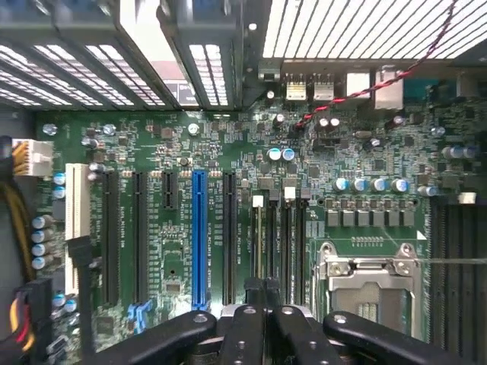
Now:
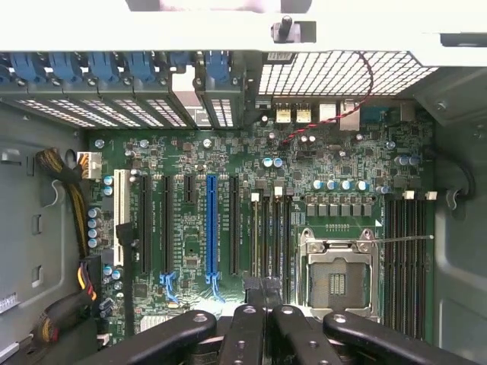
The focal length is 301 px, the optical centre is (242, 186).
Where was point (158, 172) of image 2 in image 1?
[128, 168]
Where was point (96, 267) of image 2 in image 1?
[42, 296]
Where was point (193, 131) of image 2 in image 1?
[175, 113]
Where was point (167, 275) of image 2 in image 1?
[138, 306]
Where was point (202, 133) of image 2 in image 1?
[187, 115]
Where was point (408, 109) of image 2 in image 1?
[466, 82]
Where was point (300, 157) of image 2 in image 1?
[319, 146]
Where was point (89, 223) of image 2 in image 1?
[33, 236]
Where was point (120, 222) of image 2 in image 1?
[74, 235]
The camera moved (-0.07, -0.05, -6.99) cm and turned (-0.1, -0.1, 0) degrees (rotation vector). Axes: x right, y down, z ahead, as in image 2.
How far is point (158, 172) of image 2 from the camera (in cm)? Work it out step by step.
In image 1: (128, 168)
Lens distortion: small
With the camera's turn undone = (128, 168) rotated by (0.1, 0.1, 0) degrees = (129, 167)
Shift in x = 129 - 158 = -29 px
Pixels from centre = 129 - 242 = -113 px
Depth = (focal length × move right - pixels from centre × move ahead) / shift = (301 × (-0.07) - (-113) × (-6.99)) / (-29) = (-21.07 - 789.87) / (-29) = -810.94 / (-29) = 28.0 cm
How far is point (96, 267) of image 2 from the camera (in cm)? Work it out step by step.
In image 1: (42, 296)
Lens distortion: small
With the camera's turn undone = (42, 296) rotated by (0.1, 0.1, 0) degrees = (43, 295)
Shift in x = 43 - 96 = -53 px
Pixels from centre = 43 - 242 = -199 px
Depth = (focal length × move right - pixels from centre × move ahead) / shift = (301 × (-0.07) - (-199) × (-6.99)) / (-53) = (-21.07 - 1391.01) / (-53) = -1412.08 / (-53) = 26.6 cm
